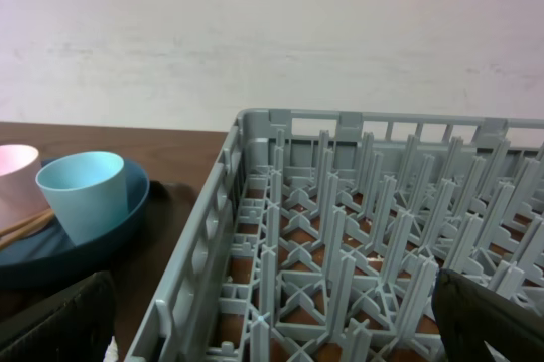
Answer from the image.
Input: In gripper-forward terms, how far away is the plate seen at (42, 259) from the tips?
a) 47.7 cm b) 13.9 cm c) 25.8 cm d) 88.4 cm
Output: b) 13.9 cm
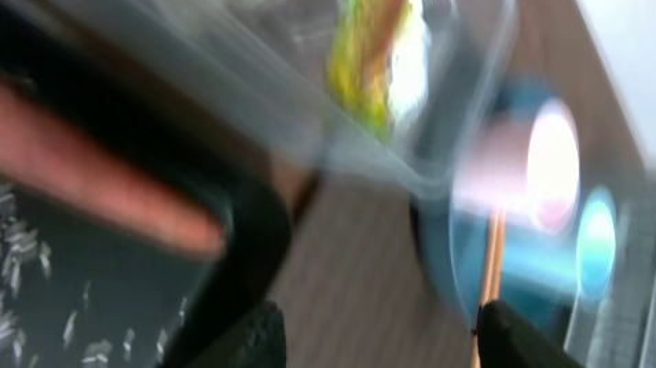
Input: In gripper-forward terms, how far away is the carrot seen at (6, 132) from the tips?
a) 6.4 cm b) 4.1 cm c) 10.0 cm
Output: a) 6.4 cm
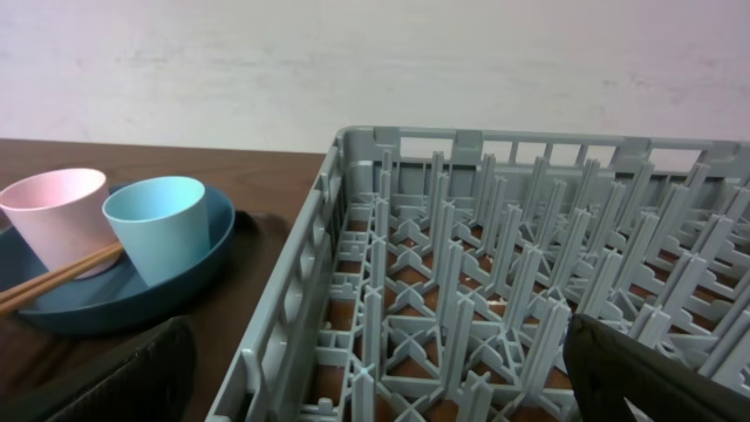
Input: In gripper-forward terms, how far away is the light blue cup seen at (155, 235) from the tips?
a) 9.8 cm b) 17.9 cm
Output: b) 17.9 cm
